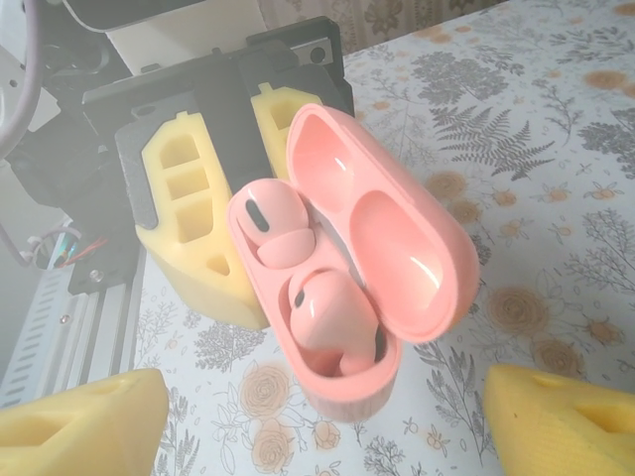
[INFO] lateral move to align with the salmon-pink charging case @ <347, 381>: Right: 4 millimetres
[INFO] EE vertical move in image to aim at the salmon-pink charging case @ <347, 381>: Up
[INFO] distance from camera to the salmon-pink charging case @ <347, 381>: 69 millimetres
